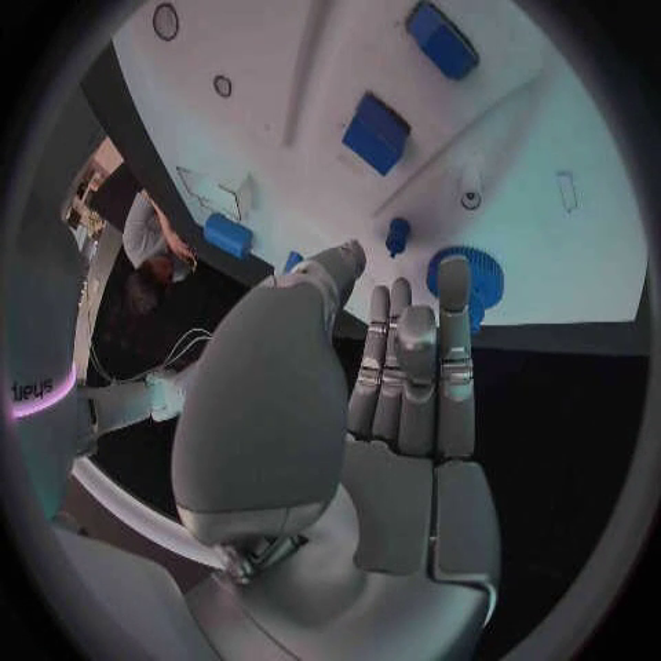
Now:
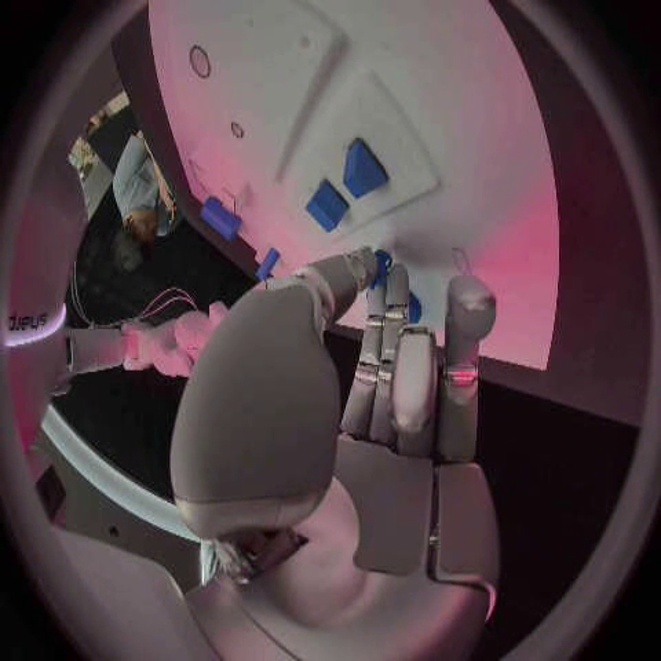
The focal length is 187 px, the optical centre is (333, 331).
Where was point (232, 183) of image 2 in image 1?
[229, 176]
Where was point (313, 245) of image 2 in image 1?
[347, 228]
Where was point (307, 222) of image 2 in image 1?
[338, 192]
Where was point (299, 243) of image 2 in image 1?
[327, 232]
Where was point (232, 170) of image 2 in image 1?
[226, 155]
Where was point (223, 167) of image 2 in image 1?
[216, 156]
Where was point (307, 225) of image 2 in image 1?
[338, 197]
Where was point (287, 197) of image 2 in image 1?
[304, 163]
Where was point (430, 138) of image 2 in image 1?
out of view
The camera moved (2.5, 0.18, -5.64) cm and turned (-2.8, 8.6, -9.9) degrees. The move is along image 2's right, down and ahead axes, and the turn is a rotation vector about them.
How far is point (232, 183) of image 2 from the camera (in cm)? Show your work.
Same point in image 1: (229, 176)
Lens distortion: too large to triangulate
Estimated depth ≈ 16.0 cm
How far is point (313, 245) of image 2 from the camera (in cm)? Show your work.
Same point in image 1: (347, 228)
Lens distortion: too large to triangulate
Estimated depth ≈ 20.3 cm
